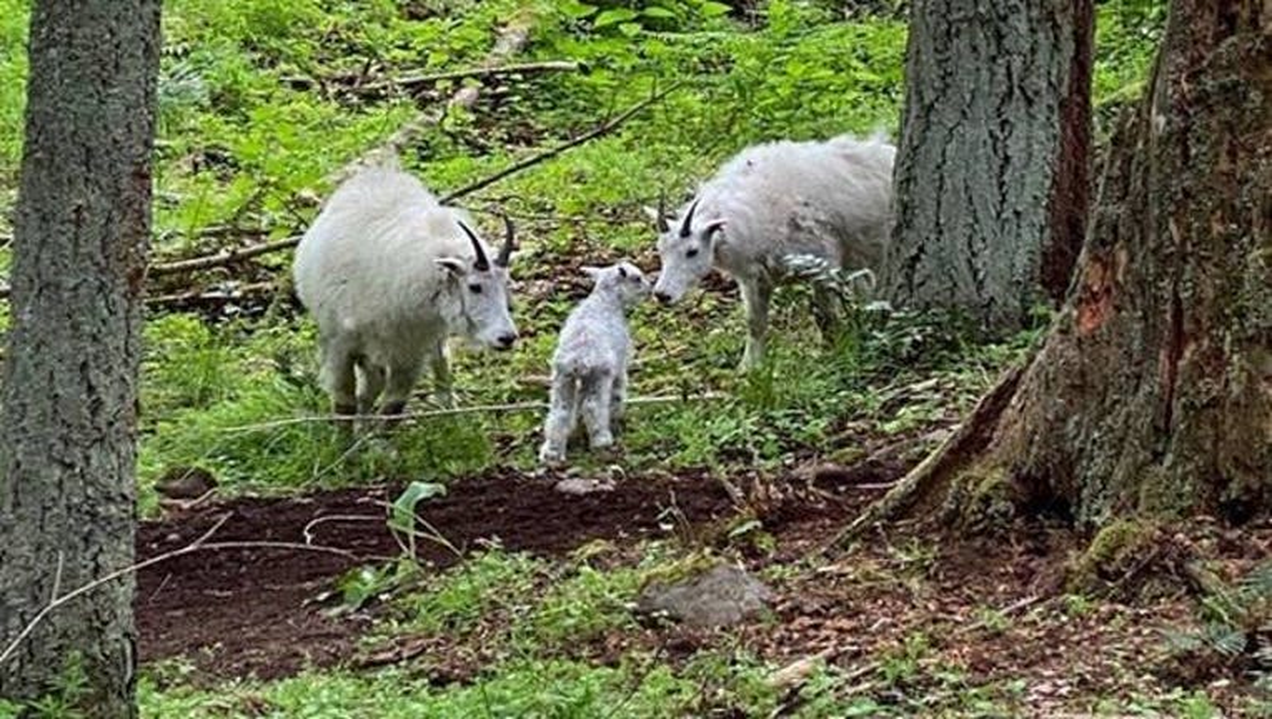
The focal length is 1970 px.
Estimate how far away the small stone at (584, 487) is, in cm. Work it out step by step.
Endpoints: (554, 486), (615, 486)
Physical size ≈ 25.9 cm
Apparent size = 615 − 554 = 61 px
Distance = focal length × physical size / apparent size = 1970 × 25.9 / 61 = 836.4 cm
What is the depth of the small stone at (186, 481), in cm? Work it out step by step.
Endpoints: (155, 484), (218, 484)
Physical size ≈ 30.2 cm
Apparent size = 218 − 155 = 63 px
Distance = focal length × physical size / apparent size = 1970 × 30.2 / 63 = 944.3 cm
